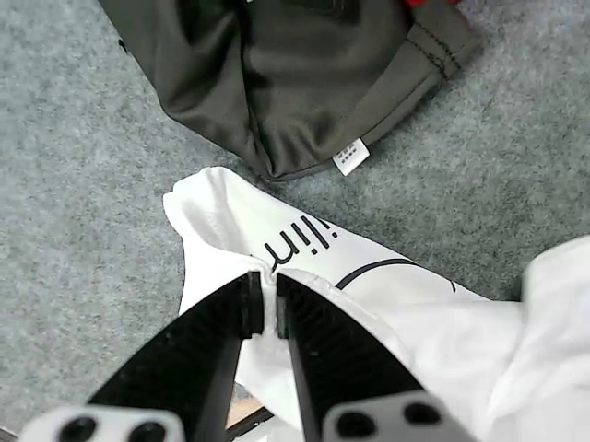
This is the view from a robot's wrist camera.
Measured point to point, pixel (408, 73) and the dark shirt @ (295, 83) are 0.051 m apart.
The camera's distance to pixel (458, 231) comes out to 0.201 m.
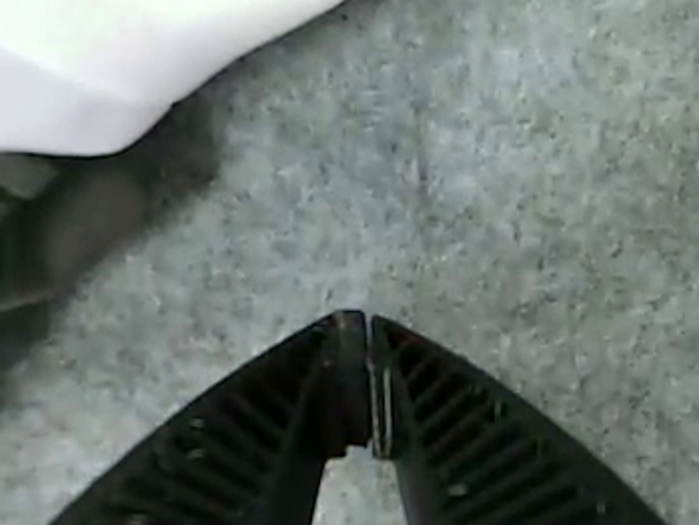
Measured point to point, pixel (65, 445) and pixel (125, 181) are 0.048 m apart.
The camera's distance to pixel (65, 445) comes out to 0.165 m.
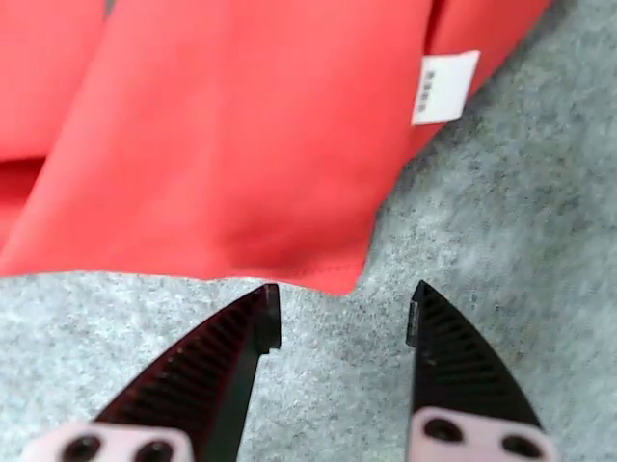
Measured point to point, pixel (304, 339) and pixel (308, 395) are 0.026 m apart.
The camera's distance to pixel (254, 332) comes out to 0.116 m.
